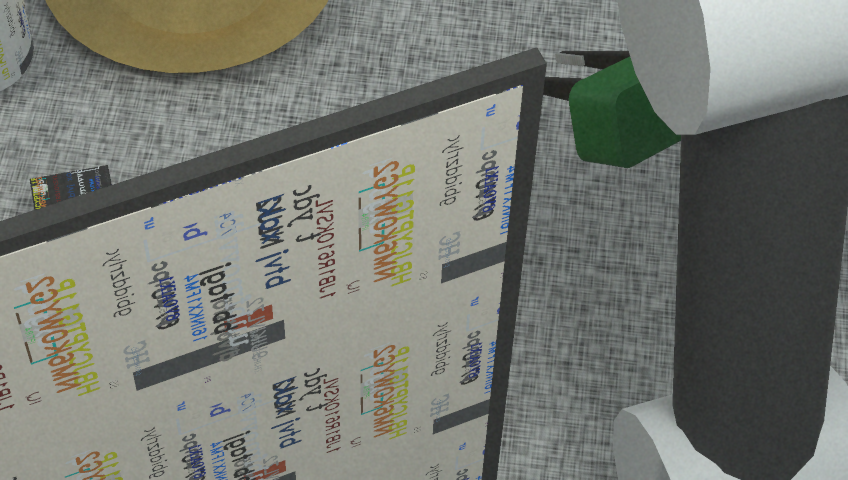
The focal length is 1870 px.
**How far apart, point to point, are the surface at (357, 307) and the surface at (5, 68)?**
~53.1 centimetres

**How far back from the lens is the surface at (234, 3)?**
~125.9 centimetres

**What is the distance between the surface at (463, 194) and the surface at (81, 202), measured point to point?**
~15.5 centimetres

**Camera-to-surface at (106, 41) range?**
~122.5 centimetres

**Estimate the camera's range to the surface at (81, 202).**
~62.6 centimetres

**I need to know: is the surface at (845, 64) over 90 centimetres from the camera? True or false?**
false

